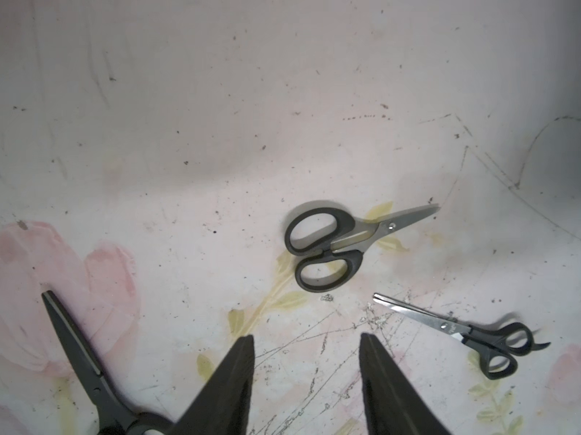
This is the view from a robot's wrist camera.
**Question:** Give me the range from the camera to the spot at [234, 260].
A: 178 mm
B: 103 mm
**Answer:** A

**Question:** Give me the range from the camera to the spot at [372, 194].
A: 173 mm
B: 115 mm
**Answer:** A

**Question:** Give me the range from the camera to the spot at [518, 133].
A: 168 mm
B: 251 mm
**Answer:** A

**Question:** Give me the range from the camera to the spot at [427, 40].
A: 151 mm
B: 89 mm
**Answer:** A

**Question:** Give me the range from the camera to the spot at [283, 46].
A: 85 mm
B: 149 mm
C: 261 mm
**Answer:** B

